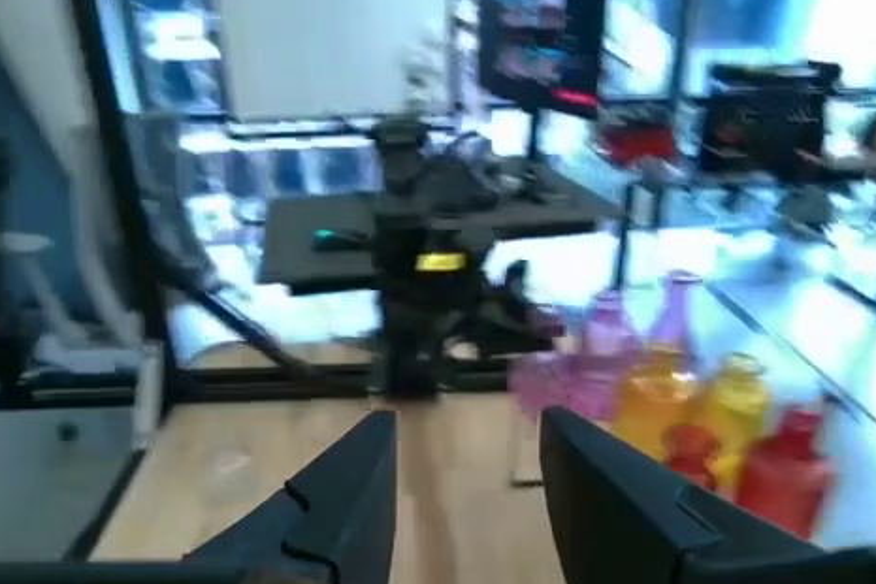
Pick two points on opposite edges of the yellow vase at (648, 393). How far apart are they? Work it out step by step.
Physical size ≈ 5.7 cm
Endpoints: (622, 379), (686, 415)
Size in the image = sqrt((686 - 622)^2 + (415 - 379)^2) = 73 px
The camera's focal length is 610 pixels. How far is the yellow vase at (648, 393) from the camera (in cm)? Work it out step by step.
Depth = focal length * physical size / size in the image = 610 * 5.7 / 73 = 47.6 cm
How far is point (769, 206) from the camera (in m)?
3.705
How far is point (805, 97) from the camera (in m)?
2.139
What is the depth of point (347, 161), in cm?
337.0
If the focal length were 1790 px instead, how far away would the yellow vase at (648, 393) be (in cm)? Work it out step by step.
Depth = focal length * physical size / size in the image = 1790 * 5.7 / 73 = 139.8 cm
